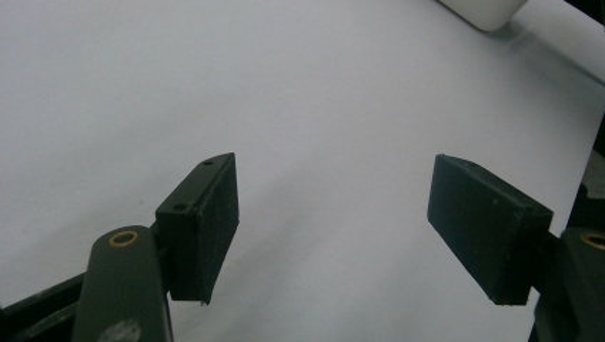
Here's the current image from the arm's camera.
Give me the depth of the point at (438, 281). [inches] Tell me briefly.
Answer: 6.6 inches, roughly.
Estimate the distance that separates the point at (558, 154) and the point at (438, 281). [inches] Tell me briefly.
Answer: Best guess: 7.0 inches.
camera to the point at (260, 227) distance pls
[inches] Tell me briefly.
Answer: About 6.2 inches from the camera.
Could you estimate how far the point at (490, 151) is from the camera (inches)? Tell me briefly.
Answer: Approximately 9.2 inches.
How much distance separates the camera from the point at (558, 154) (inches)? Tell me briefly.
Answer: About 10.0 inches from the camera.
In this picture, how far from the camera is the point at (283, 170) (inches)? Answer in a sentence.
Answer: The depth is 7.0 inches.
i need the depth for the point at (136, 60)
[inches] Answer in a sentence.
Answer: I'd say 7.5 inches.
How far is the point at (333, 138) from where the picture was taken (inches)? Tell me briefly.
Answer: Close to 7.8 inches.
